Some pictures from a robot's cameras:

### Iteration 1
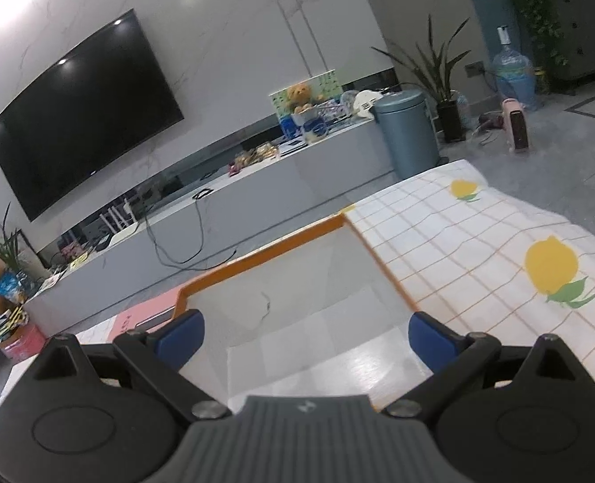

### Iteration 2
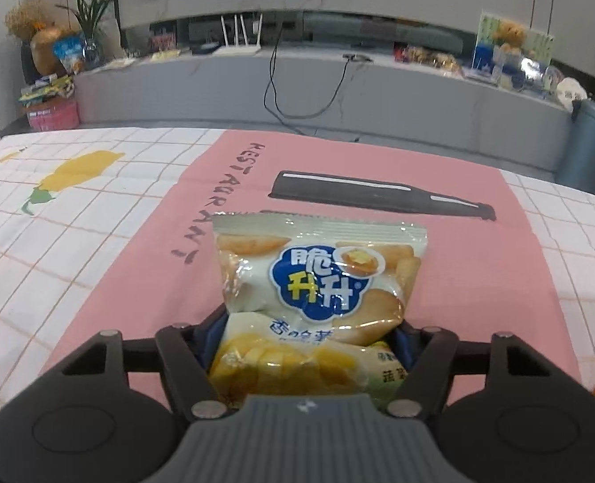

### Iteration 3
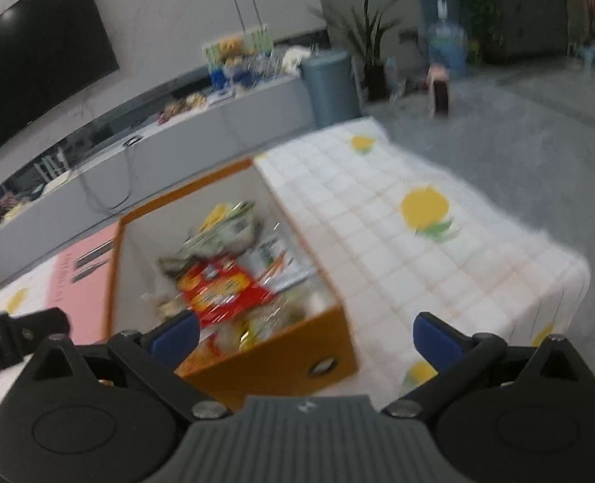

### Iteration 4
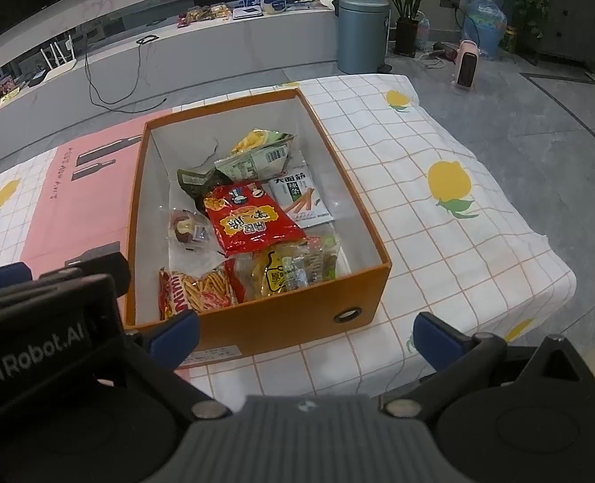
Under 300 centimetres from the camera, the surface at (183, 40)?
yes
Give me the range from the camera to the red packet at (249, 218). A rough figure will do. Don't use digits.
thirty-five centimetres
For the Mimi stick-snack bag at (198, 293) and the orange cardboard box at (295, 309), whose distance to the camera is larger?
the Mimi stick-snack bag
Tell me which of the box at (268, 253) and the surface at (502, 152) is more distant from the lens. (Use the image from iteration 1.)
the surface at (502, 152)
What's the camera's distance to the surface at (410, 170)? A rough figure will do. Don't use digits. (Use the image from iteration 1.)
one hundred forty-eight centimetres
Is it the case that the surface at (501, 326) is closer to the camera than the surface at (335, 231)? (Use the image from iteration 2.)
no
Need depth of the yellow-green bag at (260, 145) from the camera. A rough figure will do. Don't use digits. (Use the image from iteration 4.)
thirty-nine centimetres
